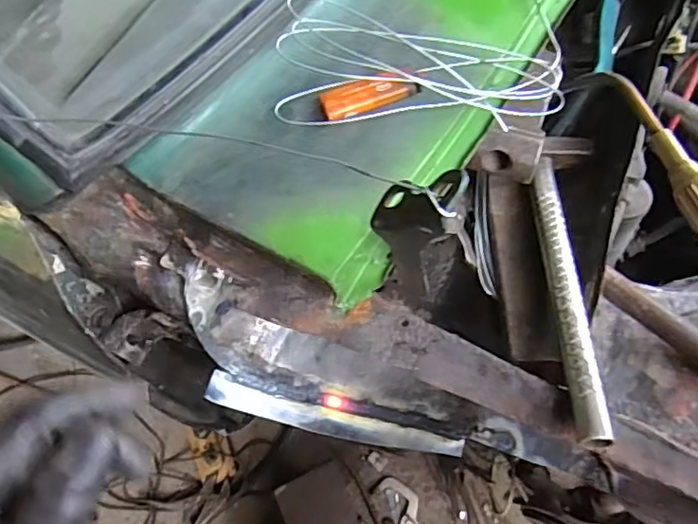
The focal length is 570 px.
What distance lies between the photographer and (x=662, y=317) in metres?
0.418

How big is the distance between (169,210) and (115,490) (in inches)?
44.69

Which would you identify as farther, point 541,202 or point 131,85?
point 541,202

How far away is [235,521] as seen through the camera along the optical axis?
4.256ft

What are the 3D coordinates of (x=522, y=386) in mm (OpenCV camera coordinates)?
(117, 84, 386)

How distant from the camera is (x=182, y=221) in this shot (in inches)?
16.87

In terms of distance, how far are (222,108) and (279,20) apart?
0.078 meters

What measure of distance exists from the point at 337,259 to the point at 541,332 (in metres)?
0.167

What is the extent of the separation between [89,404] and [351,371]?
10.50 inches

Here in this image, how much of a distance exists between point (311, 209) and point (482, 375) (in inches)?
6.46

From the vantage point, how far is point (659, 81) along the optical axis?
0.546 metres

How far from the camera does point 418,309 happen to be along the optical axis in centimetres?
52.2

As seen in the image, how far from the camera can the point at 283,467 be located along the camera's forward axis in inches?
52.95

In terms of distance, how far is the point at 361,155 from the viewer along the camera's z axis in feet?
1.344

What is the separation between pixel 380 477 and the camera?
134.2 cm

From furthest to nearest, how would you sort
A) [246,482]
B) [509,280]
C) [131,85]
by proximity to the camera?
[246,482], [509,280], [131,85]

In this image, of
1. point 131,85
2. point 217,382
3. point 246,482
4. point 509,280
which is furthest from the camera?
point 246,482

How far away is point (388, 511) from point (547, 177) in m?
1.054

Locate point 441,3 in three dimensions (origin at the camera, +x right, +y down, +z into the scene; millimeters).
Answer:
(72, -201, 449)

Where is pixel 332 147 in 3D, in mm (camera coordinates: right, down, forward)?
(-11, -82, 414)

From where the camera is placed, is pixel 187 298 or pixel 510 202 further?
pixel 510 202

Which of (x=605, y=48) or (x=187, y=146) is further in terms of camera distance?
(x=605, y=48)

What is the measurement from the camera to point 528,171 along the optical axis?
45.1cm
